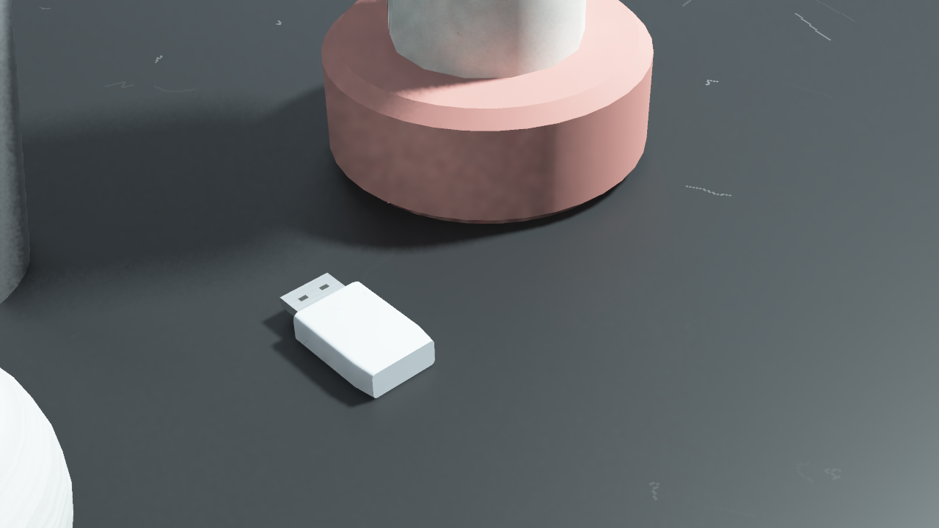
<question>From where this photo was taken, how far away is the spot at (570, 61)? A rough figure will do. Reply in plain English.</question>
<answer>34 cm, roughly.</answer>
<question>Quick one: depth of the plug seen at (358, 334)? A rough figure will do. Reply in plain English.</question>
<answer>The camera is 29 cm from the plug seen at (358, 334).</answer>
<question>Depth estimate for the spot at (573, 185), please. A rough figure will do. Reply in plain English.</question>
<answer>Looks like 33 cm.</answer>
<question>What's the camera's distance to the spot at (375, 246)? A rough figure will do. Reply in plain English.</question>
<answer>Approximately 33 cm.</answer>
